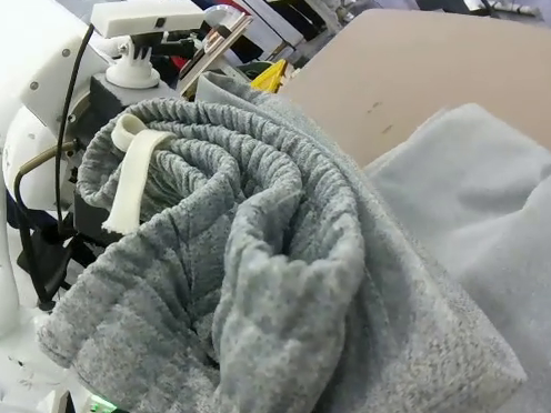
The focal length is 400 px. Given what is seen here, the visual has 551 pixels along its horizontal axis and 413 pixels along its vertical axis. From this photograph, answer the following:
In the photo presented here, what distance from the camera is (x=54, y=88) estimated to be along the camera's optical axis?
0.842ft

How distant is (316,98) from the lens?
1.847ft

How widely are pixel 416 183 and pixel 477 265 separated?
0.302 feet

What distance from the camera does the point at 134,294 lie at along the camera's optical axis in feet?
0.283

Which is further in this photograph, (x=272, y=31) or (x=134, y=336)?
(x=272, y=31)

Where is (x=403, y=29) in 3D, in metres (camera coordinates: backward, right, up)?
(-0.494, 0.175, 0.242)

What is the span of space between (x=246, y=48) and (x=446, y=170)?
3832 mm

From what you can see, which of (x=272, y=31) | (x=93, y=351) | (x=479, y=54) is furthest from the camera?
(x=272, y=31)

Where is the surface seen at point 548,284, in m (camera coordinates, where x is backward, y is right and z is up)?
(-0.170, 0.141, -0.037)

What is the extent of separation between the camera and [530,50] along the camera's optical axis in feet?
0.931

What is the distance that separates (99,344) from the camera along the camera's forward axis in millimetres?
80

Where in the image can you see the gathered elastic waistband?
[232, 224]

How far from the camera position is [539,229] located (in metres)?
0.193

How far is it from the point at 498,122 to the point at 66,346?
30.1cm

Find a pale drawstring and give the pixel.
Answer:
(131, 174)

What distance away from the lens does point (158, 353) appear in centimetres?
8.4

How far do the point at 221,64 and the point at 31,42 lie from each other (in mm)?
2341

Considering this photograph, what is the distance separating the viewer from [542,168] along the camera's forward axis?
21.3cm

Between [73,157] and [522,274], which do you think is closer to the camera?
[522,274]
